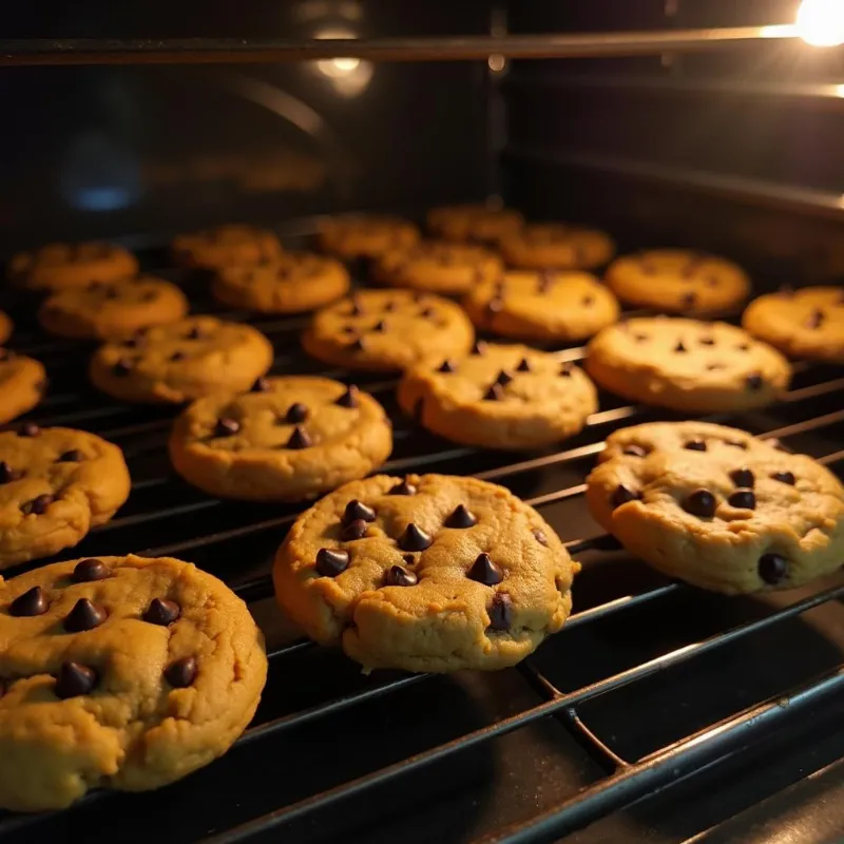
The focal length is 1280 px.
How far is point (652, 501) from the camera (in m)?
0.352
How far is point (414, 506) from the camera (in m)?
0.341
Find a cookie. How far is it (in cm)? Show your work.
Pixel: (425, 574)
Opposite edges: (275, 563), (571, 584)
Span in the image = sqrt((571 - 275)**2 + (584 - 563)**2) = 297 px
Physical span ~ 7.3 cm
Depth = focal length * physical span / span in the image = 1280 * 7.3 / 297 = 31.5 cm
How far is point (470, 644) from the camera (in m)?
0.299
